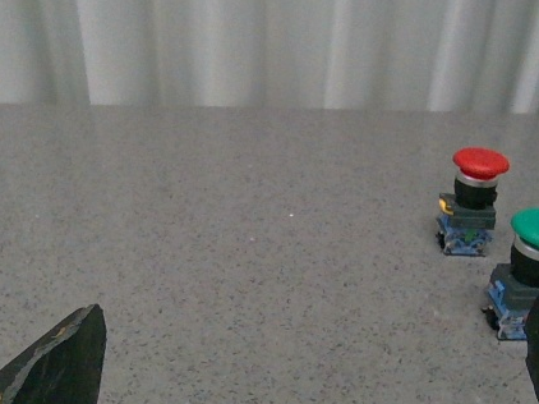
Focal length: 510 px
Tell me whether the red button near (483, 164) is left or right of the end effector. right
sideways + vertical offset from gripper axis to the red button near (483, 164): 0.145 m right, then 0.078 m down
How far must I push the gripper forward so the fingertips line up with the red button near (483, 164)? ~0.241 m
